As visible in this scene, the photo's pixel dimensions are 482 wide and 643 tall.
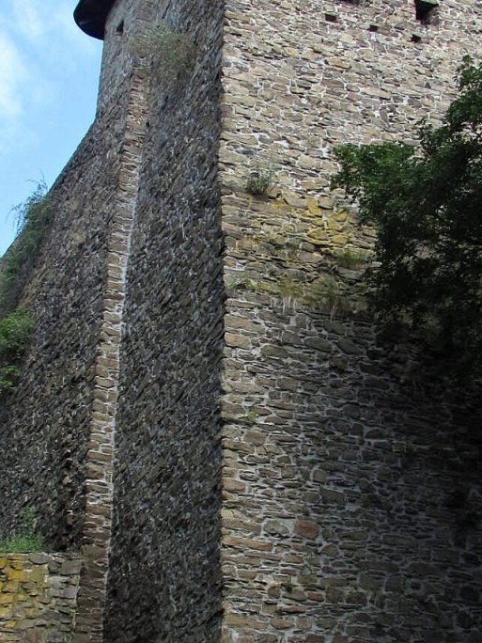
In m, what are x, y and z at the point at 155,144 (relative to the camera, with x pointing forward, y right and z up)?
(13.71, -1.18, 2.45)

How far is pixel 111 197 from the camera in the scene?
14.1 meters

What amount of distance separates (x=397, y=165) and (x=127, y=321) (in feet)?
13.8

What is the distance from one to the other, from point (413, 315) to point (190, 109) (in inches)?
169

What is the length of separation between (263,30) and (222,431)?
18.8 ft

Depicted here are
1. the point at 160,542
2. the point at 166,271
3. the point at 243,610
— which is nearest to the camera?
the point at 243,610

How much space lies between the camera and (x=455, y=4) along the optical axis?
14.2 metres

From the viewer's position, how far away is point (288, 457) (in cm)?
914

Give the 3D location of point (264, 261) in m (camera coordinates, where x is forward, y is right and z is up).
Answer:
(10.25, 0.25, 0.62)

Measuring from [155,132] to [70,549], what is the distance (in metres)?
5.87

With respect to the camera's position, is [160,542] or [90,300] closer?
[160,542]

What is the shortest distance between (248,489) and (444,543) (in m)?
2.01

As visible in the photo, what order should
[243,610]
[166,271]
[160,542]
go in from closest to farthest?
1. [243,610]
2. [160,542]
3. [166,271]

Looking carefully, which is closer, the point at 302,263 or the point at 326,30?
the point at 302,263

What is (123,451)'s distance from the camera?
11.4 metres

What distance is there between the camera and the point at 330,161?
1146cm

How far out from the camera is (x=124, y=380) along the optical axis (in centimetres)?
1198

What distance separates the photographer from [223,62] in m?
11.9

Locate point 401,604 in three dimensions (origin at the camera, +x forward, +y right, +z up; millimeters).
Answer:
(8791, 1438, -2534)

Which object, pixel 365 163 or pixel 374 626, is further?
pixel 365 163

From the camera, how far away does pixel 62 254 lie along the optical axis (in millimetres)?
15967

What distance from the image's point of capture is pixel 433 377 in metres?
10.3

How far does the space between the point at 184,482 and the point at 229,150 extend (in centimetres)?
380
